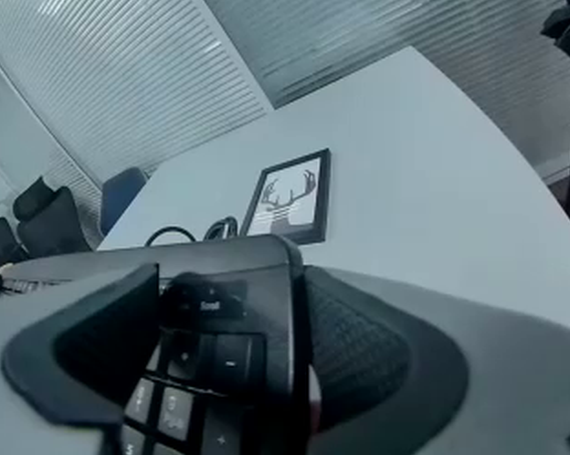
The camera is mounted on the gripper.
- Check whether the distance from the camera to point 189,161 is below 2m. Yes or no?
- yes
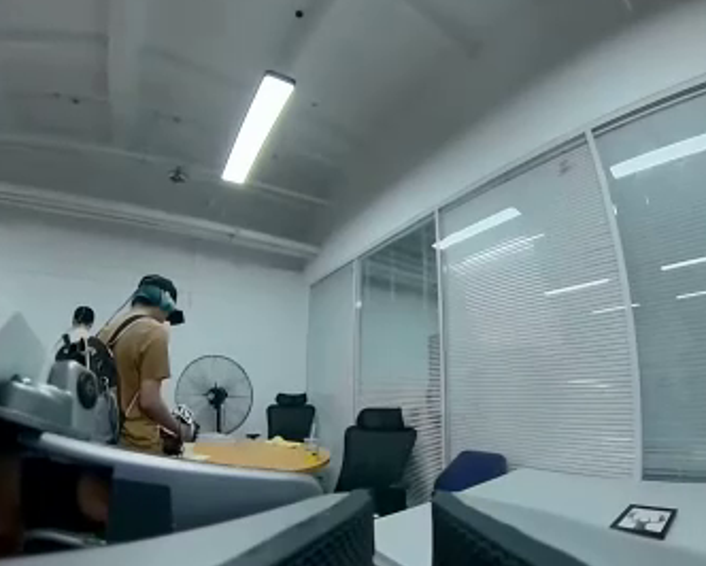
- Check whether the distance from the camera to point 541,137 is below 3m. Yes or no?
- yes
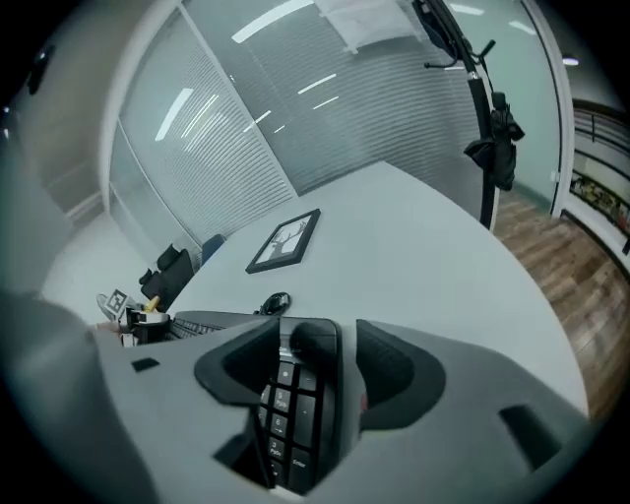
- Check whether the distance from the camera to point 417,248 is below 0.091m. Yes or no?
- no
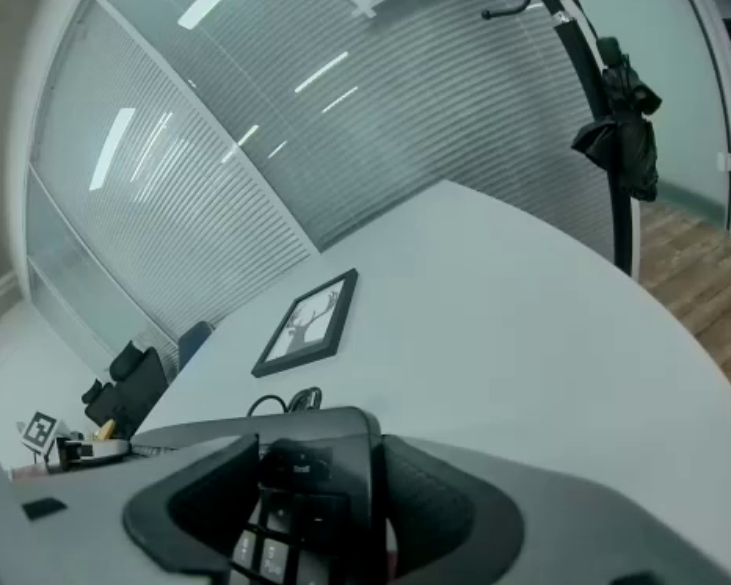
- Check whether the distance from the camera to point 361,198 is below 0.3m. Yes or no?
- no
